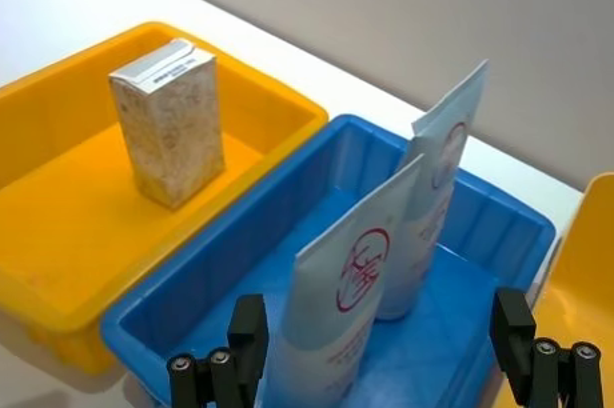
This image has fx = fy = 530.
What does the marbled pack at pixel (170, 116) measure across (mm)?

Approx. 67 millimetres.

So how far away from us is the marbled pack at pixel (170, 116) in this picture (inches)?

Approx. 13.3 inches.

